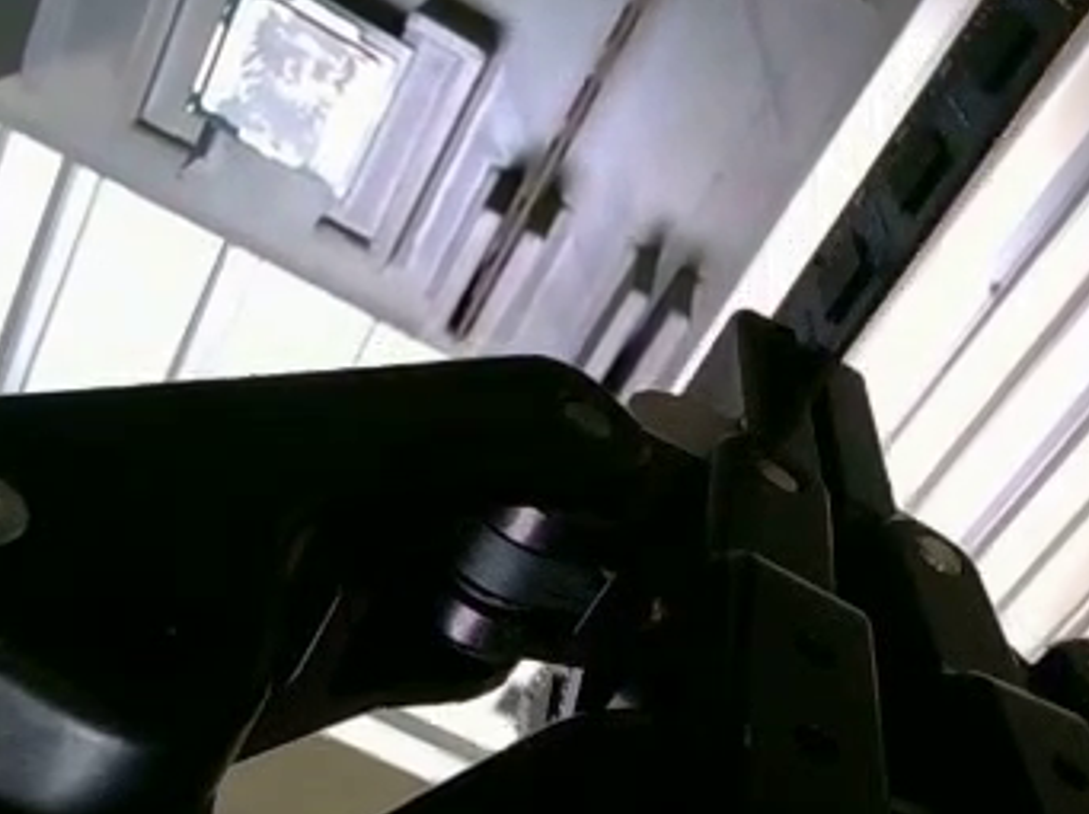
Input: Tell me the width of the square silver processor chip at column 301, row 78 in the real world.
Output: 37 mm
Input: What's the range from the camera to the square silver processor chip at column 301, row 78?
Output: 262 mm
